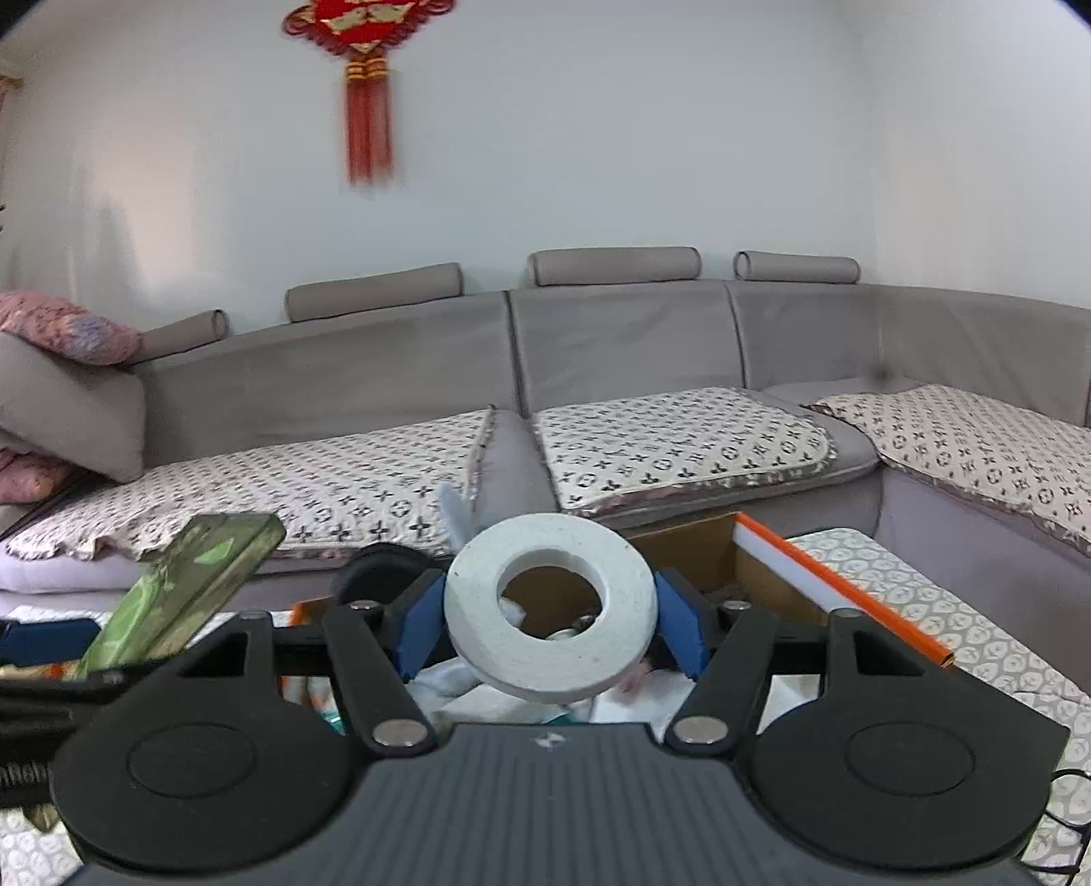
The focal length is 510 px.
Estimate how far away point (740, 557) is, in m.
0.245
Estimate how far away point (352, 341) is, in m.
1.078
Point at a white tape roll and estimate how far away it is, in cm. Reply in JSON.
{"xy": [558, 672], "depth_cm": 9.6}
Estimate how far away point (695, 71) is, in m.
1.066
